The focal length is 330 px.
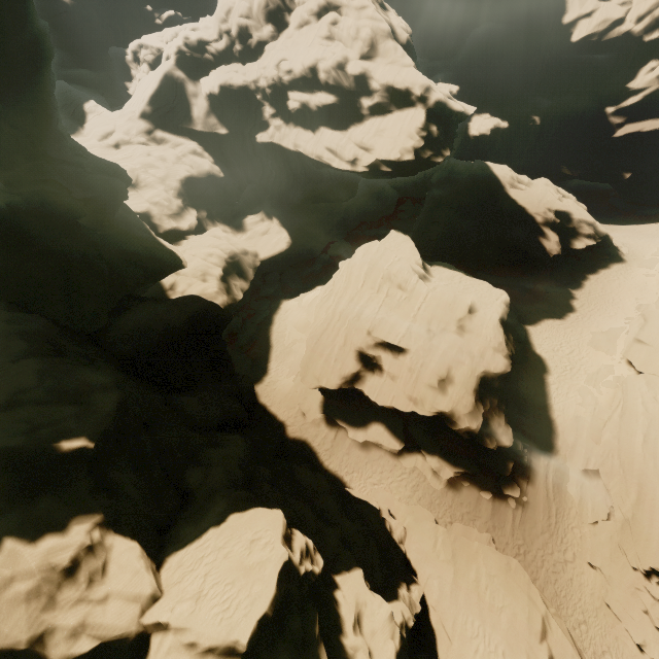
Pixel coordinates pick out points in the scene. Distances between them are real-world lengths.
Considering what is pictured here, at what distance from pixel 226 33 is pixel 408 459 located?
51.3 metres

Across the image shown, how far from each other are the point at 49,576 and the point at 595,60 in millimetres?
83514

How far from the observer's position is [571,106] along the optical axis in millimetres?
52406

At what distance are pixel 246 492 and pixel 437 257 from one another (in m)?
36.8

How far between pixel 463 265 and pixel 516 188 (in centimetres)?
1059

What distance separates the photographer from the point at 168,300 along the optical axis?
20500mm

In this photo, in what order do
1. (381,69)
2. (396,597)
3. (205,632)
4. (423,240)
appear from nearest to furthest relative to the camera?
(205,632) → (396,597) → (381,69) → (423,240)

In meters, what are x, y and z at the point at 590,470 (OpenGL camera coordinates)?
(17.70, -9.53, -22.34)

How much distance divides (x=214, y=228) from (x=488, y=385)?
30519 millimetres

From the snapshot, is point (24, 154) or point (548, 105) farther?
point (548, 105)

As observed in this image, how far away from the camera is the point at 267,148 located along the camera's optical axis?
38.7m

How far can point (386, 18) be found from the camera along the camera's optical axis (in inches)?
1417

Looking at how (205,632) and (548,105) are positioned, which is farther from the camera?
(548,105)

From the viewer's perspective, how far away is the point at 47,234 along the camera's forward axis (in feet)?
55.3

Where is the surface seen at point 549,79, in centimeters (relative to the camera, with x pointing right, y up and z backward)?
(3670, 4168, -5500)

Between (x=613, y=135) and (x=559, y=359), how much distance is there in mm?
47209

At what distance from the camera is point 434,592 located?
1488 cm

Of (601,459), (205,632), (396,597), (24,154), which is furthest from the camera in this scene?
(601,459)

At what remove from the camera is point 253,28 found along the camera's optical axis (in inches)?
1521

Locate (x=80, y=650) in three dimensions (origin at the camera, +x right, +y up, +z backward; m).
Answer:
(-6.34, -8.18, -8.41)

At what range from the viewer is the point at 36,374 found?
11344 mm

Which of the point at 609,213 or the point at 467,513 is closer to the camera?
the point at 467,513

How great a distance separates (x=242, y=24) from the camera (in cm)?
3881
